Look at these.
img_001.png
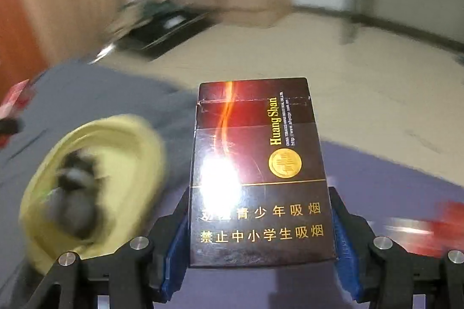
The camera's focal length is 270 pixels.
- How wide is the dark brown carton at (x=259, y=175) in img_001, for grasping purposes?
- 2.0 inches
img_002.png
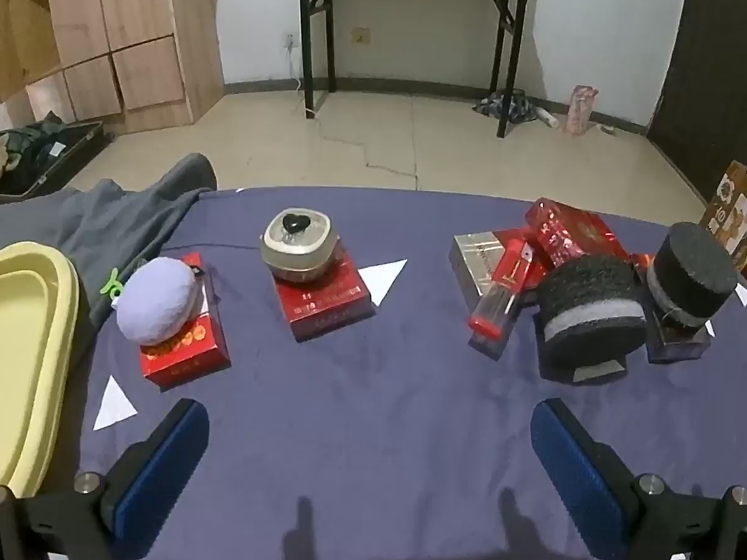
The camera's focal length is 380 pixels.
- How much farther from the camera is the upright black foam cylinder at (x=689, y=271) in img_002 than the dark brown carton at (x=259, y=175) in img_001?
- 3.5 inches
